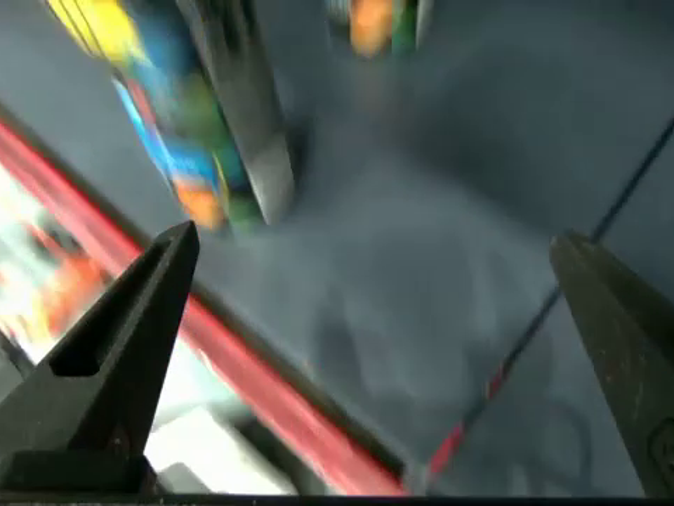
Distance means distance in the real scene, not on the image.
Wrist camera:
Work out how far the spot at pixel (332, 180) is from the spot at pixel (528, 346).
About 13.1 cm apart.
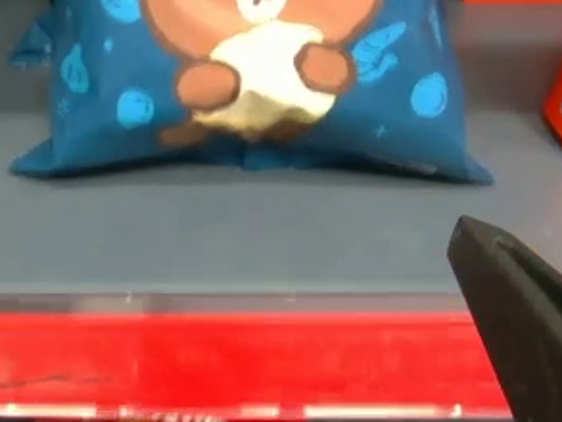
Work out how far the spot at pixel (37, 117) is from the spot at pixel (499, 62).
About 26.0 cm apart.
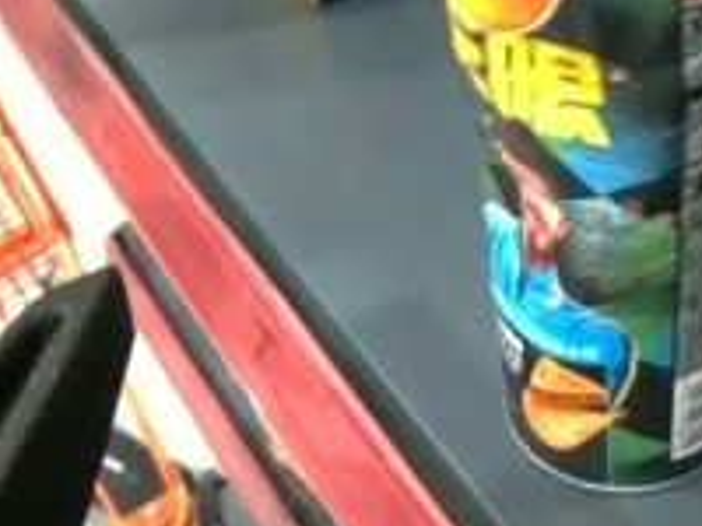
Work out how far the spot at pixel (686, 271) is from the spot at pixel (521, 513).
About 9.4 cm apart.
